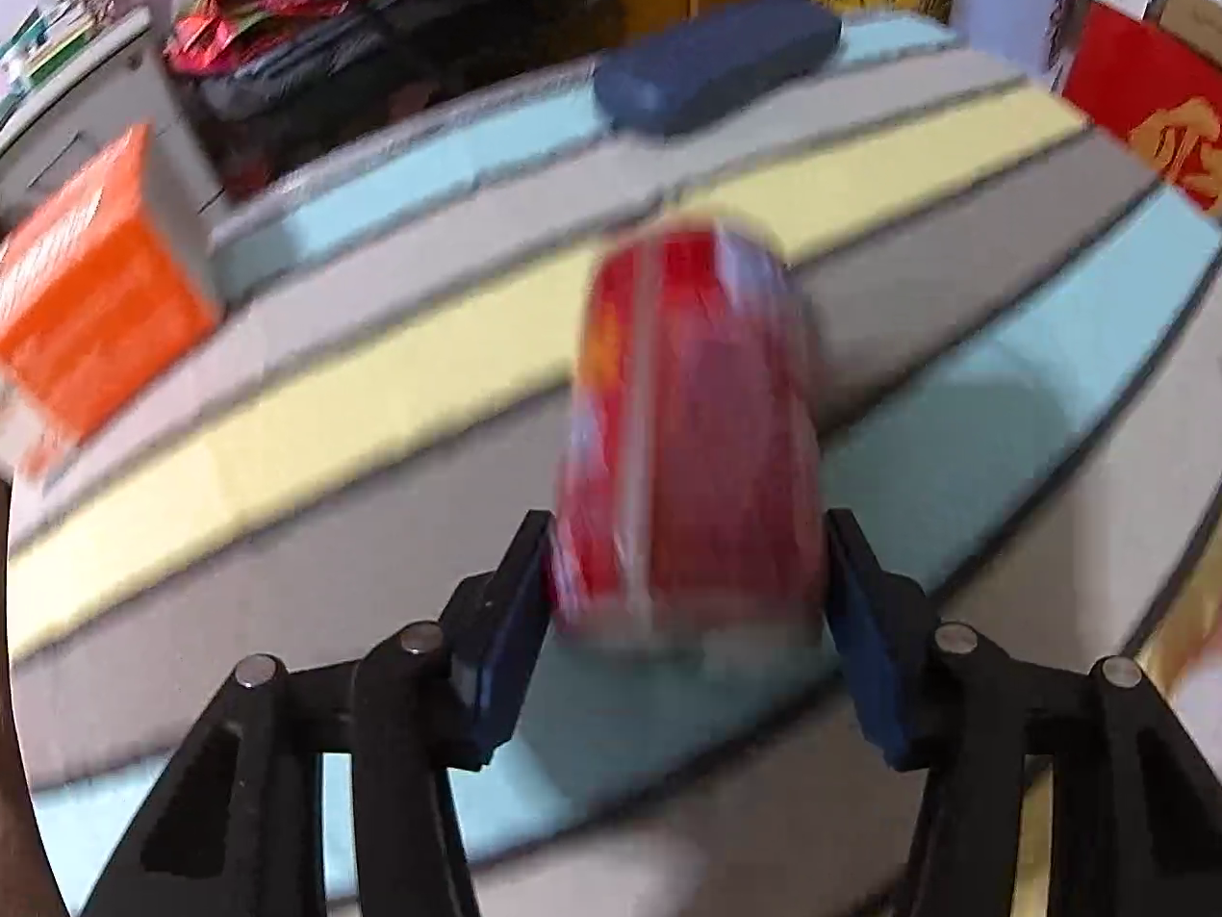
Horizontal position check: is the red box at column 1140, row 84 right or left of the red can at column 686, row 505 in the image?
Right.

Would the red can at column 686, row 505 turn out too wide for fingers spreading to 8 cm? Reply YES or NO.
NO.

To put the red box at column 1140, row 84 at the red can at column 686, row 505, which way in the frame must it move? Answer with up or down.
Down.

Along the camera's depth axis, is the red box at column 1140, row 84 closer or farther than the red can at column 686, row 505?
Farther.

